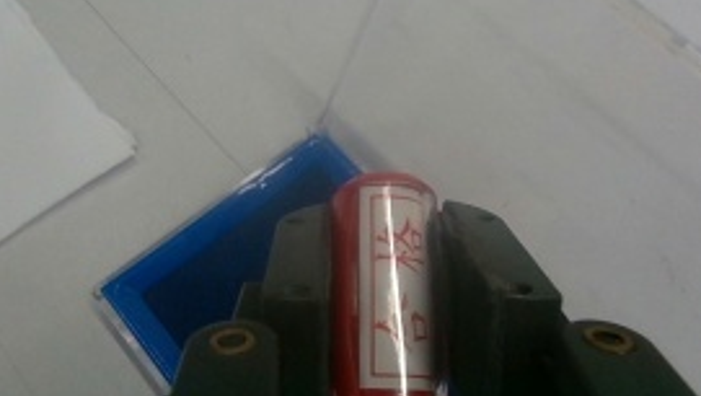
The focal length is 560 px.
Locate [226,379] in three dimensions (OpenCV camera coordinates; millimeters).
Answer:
(-14, 20, 62)

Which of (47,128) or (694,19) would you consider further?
(694,19)

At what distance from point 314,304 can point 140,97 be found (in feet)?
0.51

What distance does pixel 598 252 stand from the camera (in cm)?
18.9

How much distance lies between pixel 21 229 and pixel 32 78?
0.06m

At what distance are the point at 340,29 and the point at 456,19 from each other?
0.05m

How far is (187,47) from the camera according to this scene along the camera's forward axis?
213mm

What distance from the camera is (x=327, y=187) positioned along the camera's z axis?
17.5 centimetres

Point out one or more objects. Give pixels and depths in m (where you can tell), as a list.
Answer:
- small red stamp (389, 298): 0.089 m
- clear lid (588, 115)

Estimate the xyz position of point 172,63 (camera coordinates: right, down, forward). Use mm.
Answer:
(-67, -50, 210)

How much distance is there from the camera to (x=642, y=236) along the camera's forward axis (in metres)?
0.19

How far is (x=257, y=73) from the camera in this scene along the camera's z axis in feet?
0.69

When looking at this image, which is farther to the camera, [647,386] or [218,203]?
[218,203]

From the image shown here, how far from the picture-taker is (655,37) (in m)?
0.23

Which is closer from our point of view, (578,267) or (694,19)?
(578,267)

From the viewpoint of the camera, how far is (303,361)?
7.6 cm

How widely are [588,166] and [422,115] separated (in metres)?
0.06

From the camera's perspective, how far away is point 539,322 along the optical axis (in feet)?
0.24
